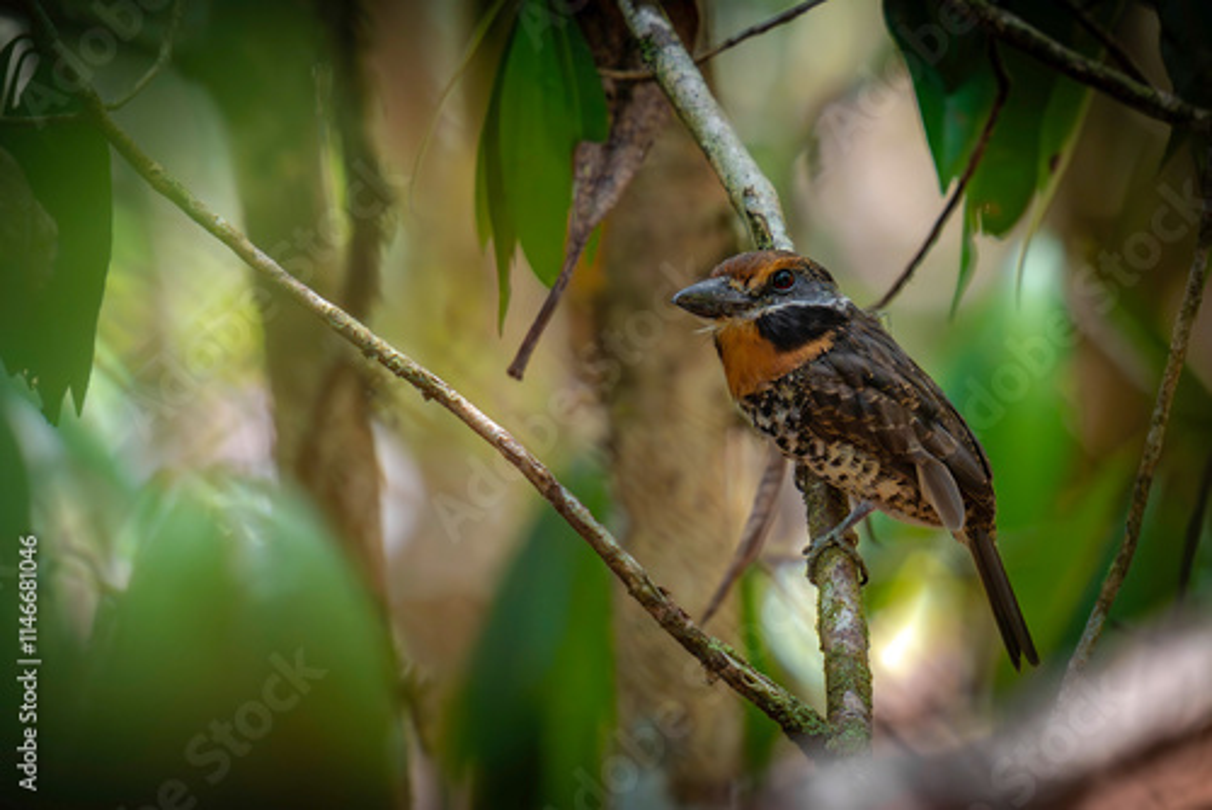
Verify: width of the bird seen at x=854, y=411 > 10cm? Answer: no
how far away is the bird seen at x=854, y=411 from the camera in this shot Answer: 55.2cm
